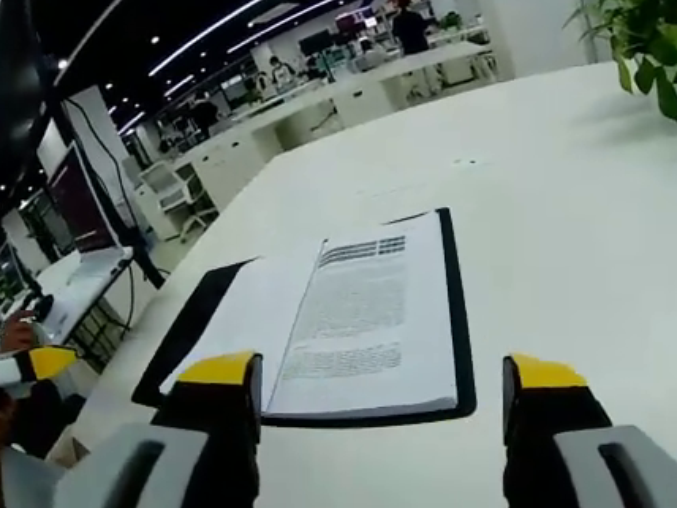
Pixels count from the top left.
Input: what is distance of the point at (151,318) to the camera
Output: I'd say 0.604 m.
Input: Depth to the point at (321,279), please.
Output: Close to 0.451 m.
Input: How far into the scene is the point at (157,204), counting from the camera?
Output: Depth: 3.226 m.
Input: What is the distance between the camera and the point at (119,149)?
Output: About 3.991 m from the camera.
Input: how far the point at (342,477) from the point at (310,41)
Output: roughly 6.193 m
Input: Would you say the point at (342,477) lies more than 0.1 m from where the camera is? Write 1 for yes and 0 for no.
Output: 1
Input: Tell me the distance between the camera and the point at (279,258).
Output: I'd estimate 0.560 m.
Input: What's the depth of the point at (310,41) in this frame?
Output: About 5.025 m from the camera.
